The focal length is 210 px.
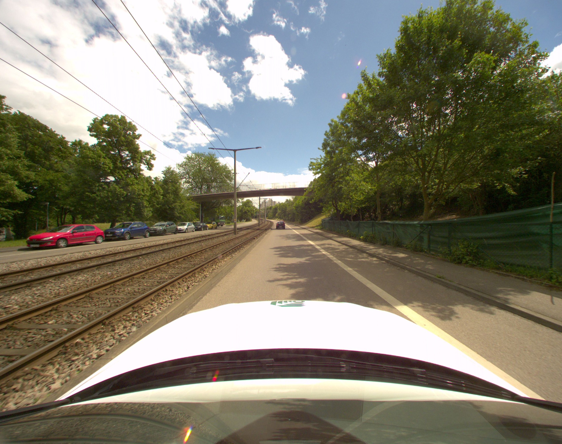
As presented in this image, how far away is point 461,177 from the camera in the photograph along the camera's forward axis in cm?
810

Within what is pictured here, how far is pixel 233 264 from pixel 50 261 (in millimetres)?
7075

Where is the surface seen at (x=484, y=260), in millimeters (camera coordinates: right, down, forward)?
(5600, 1094, 5916)

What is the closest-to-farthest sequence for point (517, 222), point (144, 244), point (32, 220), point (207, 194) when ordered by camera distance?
point (517, 222) < point (144, 244) < point (32, 220) < point (207, 194)

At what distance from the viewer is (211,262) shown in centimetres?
845

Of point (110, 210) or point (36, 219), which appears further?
point (36, 219)

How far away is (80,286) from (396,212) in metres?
33.9

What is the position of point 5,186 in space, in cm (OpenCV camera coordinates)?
(-1593, -190, 1198)

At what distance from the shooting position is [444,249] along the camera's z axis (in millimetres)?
7111

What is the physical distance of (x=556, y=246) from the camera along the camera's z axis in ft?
14.9

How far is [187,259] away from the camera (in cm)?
931

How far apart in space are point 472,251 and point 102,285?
10.2 metres

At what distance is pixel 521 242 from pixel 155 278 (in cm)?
982

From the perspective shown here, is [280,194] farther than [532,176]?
Yes

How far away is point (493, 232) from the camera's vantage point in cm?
586

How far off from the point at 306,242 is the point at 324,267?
8776mm

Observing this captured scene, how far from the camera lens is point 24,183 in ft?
42.9

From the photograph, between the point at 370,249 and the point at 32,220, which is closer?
the point at 370,249

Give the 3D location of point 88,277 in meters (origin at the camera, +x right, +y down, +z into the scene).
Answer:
(-5.74, 1.63, 6.16)

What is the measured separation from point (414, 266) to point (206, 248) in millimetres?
10175

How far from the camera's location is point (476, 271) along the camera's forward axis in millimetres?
5669

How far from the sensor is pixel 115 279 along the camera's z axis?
5.92 m

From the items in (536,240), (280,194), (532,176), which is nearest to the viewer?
(536,240)
